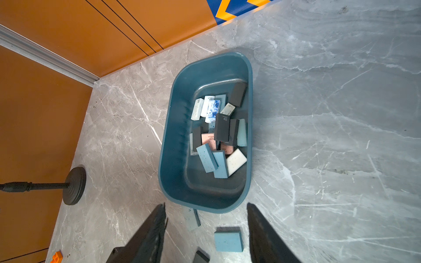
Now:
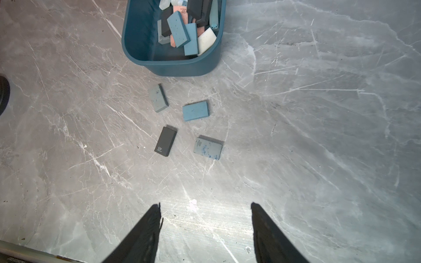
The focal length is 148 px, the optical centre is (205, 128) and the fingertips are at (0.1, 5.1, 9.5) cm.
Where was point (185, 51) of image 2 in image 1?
[215, 175]
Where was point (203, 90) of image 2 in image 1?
[235, 214]
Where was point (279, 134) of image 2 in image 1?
out of view
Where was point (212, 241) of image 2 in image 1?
out of view
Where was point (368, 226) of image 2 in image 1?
out of view
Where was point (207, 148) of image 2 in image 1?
out of view
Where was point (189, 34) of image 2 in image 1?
[217, 161]
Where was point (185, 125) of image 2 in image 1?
[218, 254]
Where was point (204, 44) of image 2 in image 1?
[233, 165]
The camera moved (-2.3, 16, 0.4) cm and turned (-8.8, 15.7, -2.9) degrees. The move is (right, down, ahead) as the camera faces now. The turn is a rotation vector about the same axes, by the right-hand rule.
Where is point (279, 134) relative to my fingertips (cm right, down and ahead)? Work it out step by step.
In image 1: out of view, so can't triangulate
Depth ~ 23.2 cm
Right of the camera = (x - centre x) * depth / focal length = (279 - 205) * 23.2 / 148 = 11.6 cm
Down from the camera = (y - centre y) * depth / focal length = (134 - 128) * 23.2 / 148 = 0.9 cm
Offset = (right, down, depth) - fingertips = (11.6, 0.9, 23.2) - (0.1, 5.1, 9.5) = (11.5, -4.2, 13.7) cm
Between the fingers? no
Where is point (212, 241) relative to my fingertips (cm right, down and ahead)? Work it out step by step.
In image 1: out of view, so can't triangulate
Depth ~ 23.1 cm
Right of the camera ~ 1.0 cm
Down from the camera ~ 16.5 cm
Offset = (right, down, depth) - fingertips = (1.0, 16.5, 23.1) - (0.1, 5.1, 9.5) = (0.9, 11.4, 13.6) cm
Between the fingers? no
